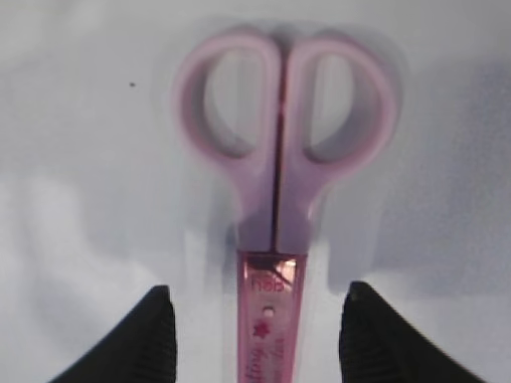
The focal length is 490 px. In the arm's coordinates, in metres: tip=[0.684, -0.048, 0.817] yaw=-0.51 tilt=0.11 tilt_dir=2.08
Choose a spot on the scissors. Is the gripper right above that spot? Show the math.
Scissors: at (277, 273)
Where the gripper would land: (257, 275)
Offset right in the picture: about 0.004 m
Offset up in the picture: about 0.000 m
Picture right, in the arm's axes = (cos(yaw), sin(yaw)) = (cos(-0.51), sin(-0.51)) = (0.873, -0.488)
Picture up, in the arm's axes = (-sin(yaw), cos(yaw)) = (0.488, 0.873)
Move = offset right * picture right + offset up * picture up = 0.004 * (0.873, -0.488) + 0.000 * (0.488, 0.873) = (0.003, -0.002) m
Target = tip + move = (0.684, -0.048) + (0.003, -0.002) = (0.687, -0.050) m
Length of the move = sqrt(0.003^2 + (-0.002)^2) = 0.004 m
Lined up (within 0.02 m)? 0.004 < 0.02, so yes
